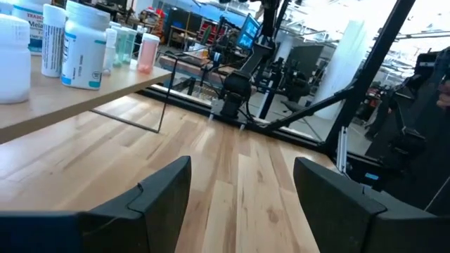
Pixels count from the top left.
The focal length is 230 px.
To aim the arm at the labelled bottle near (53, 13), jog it 18.6 centimeters to the left and 8.8 centimeters up.
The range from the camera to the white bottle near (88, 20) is 22.7 centimeters.
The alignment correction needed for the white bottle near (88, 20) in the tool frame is 15.0 centimeters to the left and 8.0 centimeters up.
